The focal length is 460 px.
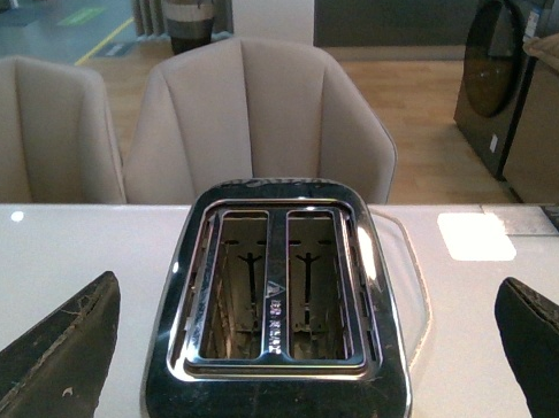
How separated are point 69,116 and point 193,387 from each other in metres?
0.686

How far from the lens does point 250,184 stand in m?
0.404

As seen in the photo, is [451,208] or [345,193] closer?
[345,193]

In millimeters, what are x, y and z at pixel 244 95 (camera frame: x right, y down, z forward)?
(-68, -218, 871)

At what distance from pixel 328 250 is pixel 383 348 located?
133mm

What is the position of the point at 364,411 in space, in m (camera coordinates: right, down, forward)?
(0.043, 0.103, 0.237)

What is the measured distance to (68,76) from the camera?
78.0 cm

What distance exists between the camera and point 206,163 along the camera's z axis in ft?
2.842

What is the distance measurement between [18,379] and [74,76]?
821 millimetres

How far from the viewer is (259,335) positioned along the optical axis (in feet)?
1.004

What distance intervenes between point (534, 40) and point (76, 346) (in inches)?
78.59

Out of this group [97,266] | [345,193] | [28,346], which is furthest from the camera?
[97,266]

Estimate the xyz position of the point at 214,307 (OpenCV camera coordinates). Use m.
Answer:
(-0.044, 0.067, 0.313)

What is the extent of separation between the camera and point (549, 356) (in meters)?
0.085

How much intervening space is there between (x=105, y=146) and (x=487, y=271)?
616 mm

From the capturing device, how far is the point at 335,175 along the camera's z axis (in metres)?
0.901

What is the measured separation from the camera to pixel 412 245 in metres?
0.631

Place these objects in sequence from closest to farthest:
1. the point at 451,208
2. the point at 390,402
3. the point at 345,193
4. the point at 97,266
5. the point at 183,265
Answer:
the point at 390,402 < the point at 183,265 < the point at 345,193 < the point at 97,266 < the point at 451,208

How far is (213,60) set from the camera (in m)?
0.840

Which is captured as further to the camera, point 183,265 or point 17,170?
point 17,170

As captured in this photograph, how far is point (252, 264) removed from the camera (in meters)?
0.401

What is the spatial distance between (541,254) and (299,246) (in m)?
0.403

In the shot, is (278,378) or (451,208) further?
(451,208)
